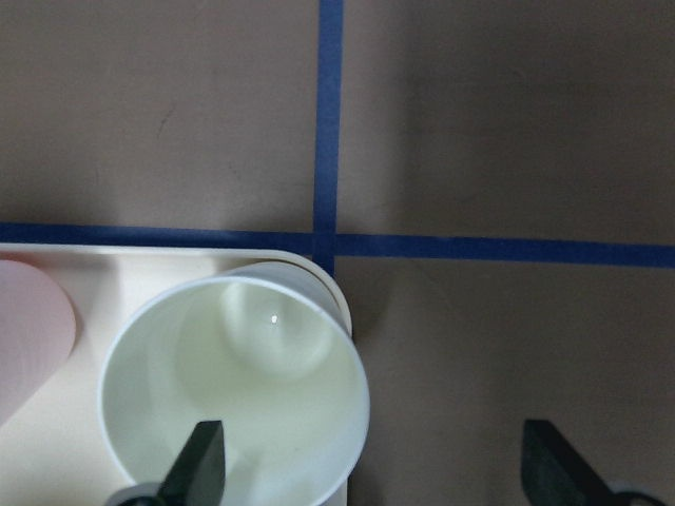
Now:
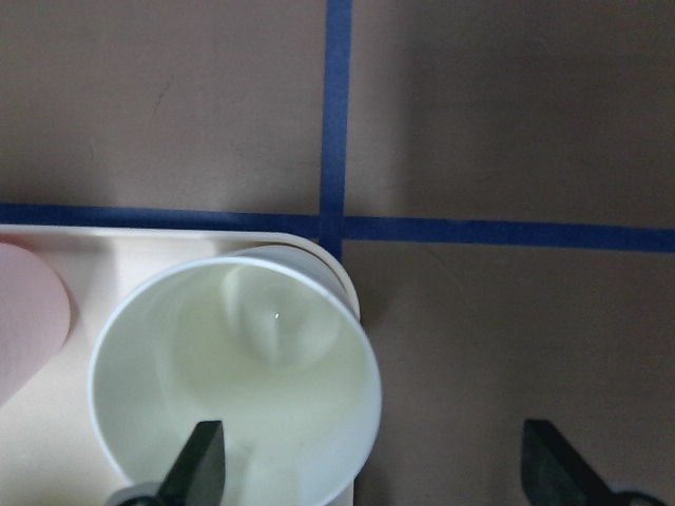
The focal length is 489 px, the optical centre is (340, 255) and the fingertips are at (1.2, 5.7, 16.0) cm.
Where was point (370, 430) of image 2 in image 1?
[360, 437]
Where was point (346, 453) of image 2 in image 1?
[338, 458]
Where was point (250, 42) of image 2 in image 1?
[247, 72]
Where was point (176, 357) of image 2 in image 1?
[179, 369]
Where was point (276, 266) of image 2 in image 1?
[271, 284]
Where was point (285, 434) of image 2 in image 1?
[281, 441]
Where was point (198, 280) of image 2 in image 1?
[200, 298]
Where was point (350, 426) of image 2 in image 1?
[341, 431]
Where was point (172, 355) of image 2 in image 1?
[175, 367]
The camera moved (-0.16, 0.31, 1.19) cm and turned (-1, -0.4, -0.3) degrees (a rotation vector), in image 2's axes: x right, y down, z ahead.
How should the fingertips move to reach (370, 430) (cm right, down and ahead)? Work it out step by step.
Match in image 1: (360, 437)
Lens distortion: small
With the camera's turn undone = (360, 437) rotated by (1, 0.4, 0.3) degrees = (362, 428)
Shift in x = 362 - 370 = -8 px, too small to triangulate
Depth: about 13.9 cm
Right of the camera = (x - centre x) * depth / focal length = (370 - 340) * 13.9 / 489 = 0.9 cm
Down from the camera = (y - centre y) * depth / focal length = (430 - 255) * 13.9 / 489 = 5.0 cm
Offset = (right, down, depth) - fingertips = (0.9, 5.0, 13.9) - (1.2, 5.7, 16.0) = (-0.3, -0.7, -2.1) cm
Between the fingers? maybe
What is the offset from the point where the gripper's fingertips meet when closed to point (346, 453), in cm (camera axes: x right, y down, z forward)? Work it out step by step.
Match in image 1: (338, 458)
Lens distortion: small
With the camera's turn undone = (338, 458) rotated by (1, 0.4, 0.3) degrees = (340, 448)
Shift in x = 340 - 346 = -6 px, too small to triangulate
Depth: about 14.4 cm
Right of the camera = (x - centre x) * depth / focal length = (346 - 340) * 14.4 / 489 = 0.2 cm
Down from the camera = (y - centre y) * depth / focal length = (453 - 255) * 14.4 / 489 = 5.8 cm
Offset = (right, down, depth) - fingertips = (0.2, 5.8, 14.4) - (1.2, 5.7, 16.0) = (-1.0, 0.1, -1.6) cm
Between the fingers? yes
